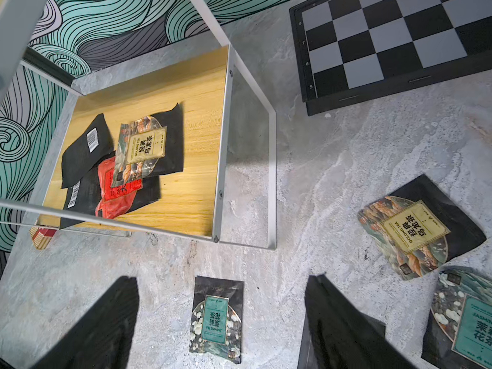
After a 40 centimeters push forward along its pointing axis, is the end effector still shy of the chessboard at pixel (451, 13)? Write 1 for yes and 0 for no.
0
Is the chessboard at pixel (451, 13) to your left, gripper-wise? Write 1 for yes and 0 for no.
0
